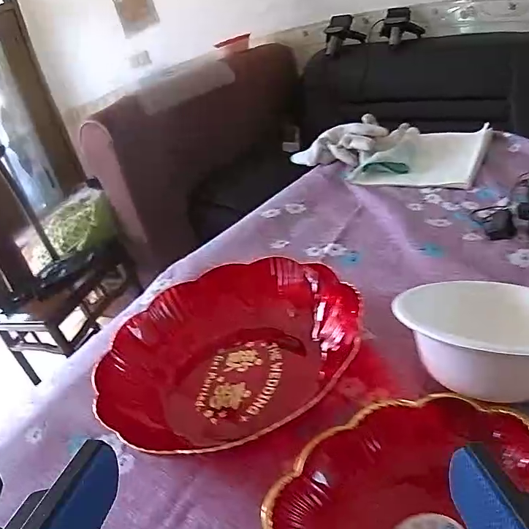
**Question:** What's the actual width across the red plate at [231, 354] in millimetres? Just the number.
**Answer:** 206

